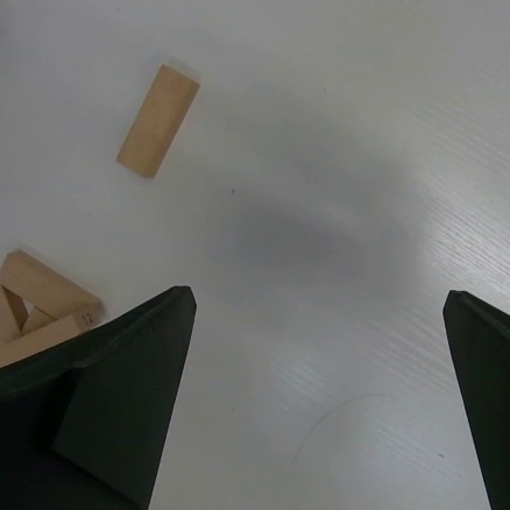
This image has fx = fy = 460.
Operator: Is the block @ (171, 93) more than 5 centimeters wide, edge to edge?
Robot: no
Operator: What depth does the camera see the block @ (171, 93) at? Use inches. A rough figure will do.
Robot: 12 inches
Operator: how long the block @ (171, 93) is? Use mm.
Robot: 75 millimeters
